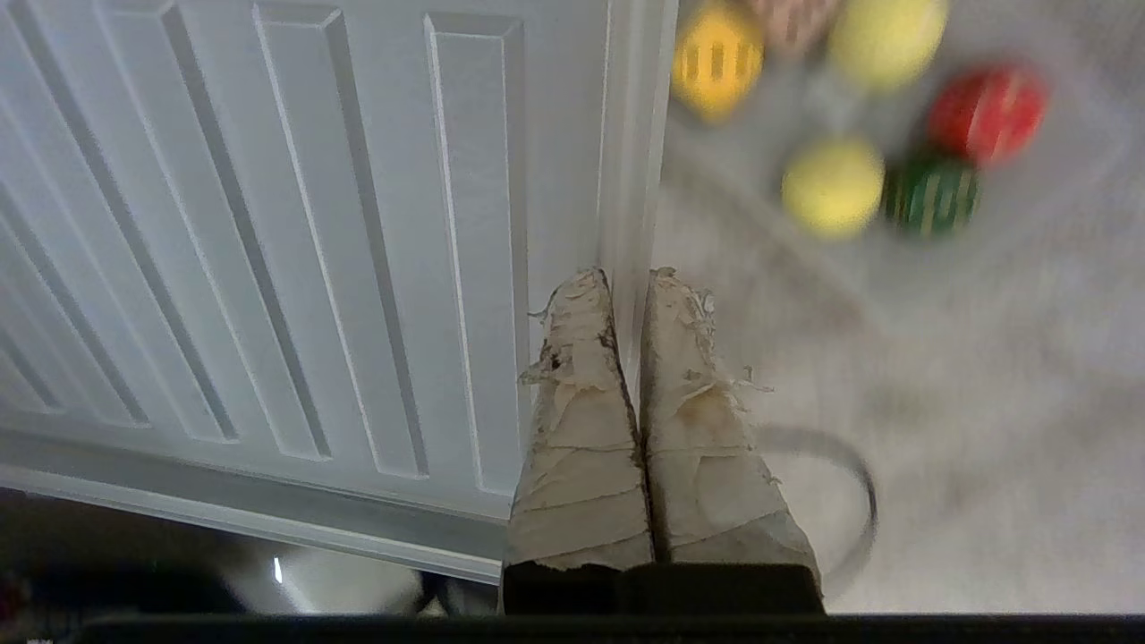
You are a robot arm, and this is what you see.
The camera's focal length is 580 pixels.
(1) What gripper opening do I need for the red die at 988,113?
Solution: approx. 0.06 metres
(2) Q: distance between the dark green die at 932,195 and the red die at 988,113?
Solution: approx. 0.06 metres
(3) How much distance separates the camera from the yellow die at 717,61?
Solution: approx. 0.34 metres
